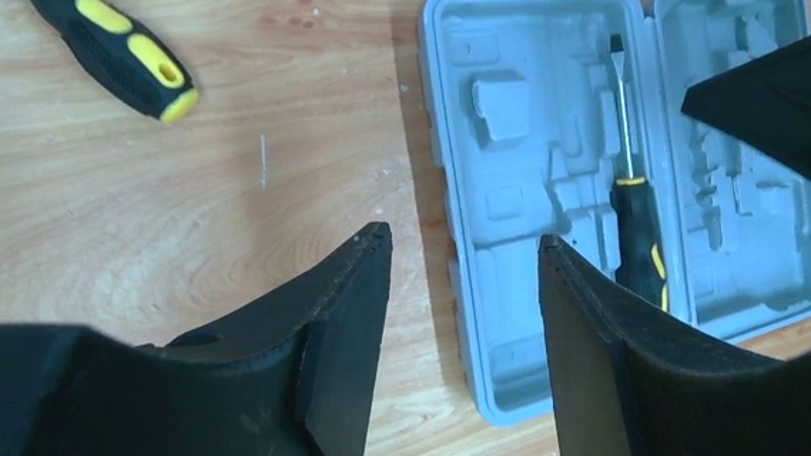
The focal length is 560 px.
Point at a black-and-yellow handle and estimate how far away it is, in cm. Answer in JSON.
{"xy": [116, 47], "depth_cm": 19.3}
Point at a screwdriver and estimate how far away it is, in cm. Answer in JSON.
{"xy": [642, 274], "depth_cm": 28.0}
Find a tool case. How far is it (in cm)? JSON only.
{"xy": [515, 60], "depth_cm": 27.6}
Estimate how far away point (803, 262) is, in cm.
34.7
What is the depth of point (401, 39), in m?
0.260
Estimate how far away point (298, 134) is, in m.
0.241
